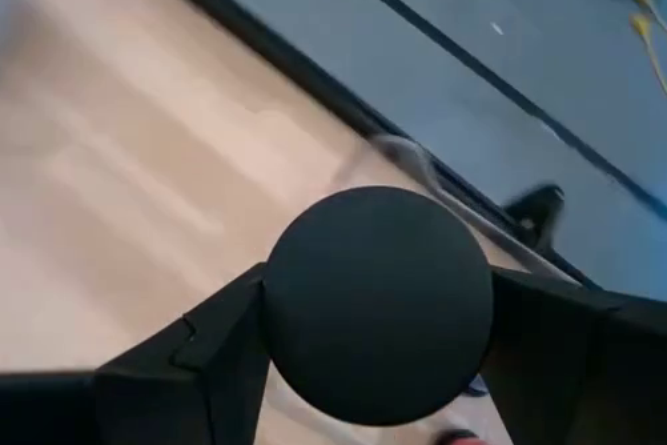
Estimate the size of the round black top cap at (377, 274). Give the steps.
Physical size ≈ 4.6 cm
Edges: (377, 187), (377, 424)
Size in the image = 424 - 187 = 237 px
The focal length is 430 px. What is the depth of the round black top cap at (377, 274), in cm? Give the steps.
Depth = focal length × physical size / size in the image = 430 × 4.6 / 237 = 8.3 cm
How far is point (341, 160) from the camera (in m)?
0.382
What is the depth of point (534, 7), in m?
2.013
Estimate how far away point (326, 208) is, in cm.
9.2
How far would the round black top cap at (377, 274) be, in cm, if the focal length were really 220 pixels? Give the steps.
Depth = focal length × physical size / size in the image = 220 × 4.6 / 237 = 4.3 cm
